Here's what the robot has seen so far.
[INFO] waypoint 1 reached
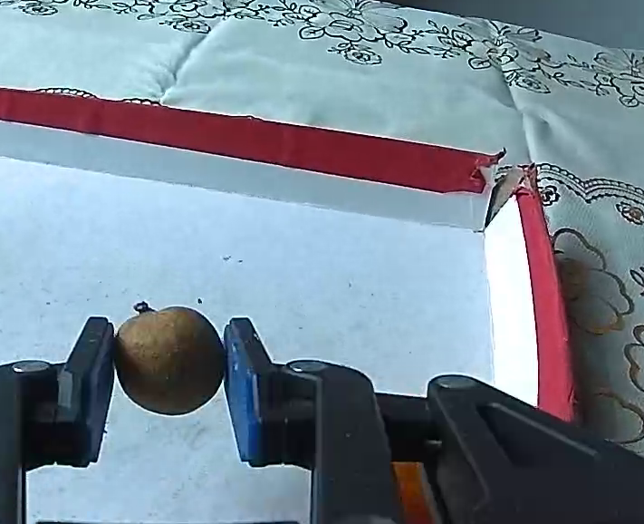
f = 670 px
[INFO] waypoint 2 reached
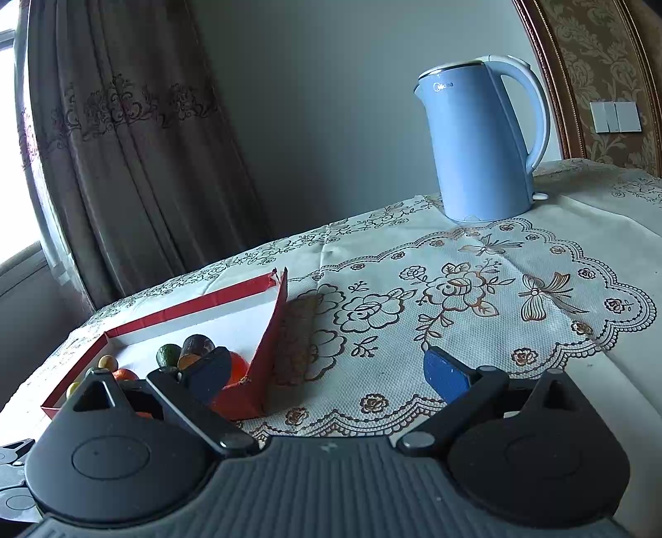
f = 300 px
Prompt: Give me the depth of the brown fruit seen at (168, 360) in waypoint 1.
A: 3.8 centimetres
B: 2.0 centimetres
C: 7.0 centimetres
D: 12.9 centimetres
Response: D

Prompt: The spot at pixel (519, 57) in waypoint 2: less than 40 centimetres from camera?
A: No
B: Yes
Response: A

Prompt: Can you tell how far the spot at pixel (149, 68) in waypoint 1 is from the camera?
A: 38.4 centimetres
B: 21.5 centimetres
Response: A

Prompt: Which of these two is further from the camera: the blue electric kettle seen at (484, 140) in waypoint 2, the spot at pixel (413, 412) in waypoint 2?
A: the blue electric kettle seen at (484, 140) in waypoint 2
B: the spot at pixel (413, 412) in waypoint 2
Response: A

